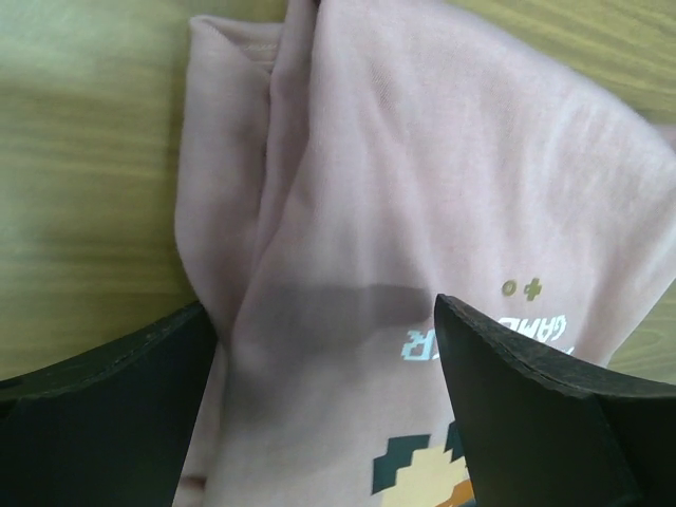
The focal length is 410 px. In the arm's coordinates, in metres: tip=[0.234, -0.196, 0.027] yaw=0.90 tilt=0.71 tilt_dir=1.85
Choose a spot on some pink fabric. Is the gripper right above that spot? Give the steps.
Pink fabric: pixel (386, 155)
Spot straight below the gripper: (324, 304)
Error right in the image ≈ 0.019 m
Error up in the image ≈ 0.052 m
Image right, in the arm's axes = (cos(yaw), sin(yaw)) = (cos(0.90), sin(0.90)) = (0.622, 0.783)
Image up, in the arm's axes = (-sin(yaw), cos(yaw)) = (-0.783, 0.622)
Move = error right × image right + error up × image up = 0.019 × (0.622, 0.783) + 0.052 × (-0.783, 0.622) = (-0.029, 0.047) m
Target = tip + move = (0.234, -0.196) + (-0.029, 0.047) = (0.205, -0.149) m
Length of the move = √((-0.029)² + 0.047²) = 0.055 m
Lined up (within 0.02 m)? 0.055 ≥ 0.02, so no
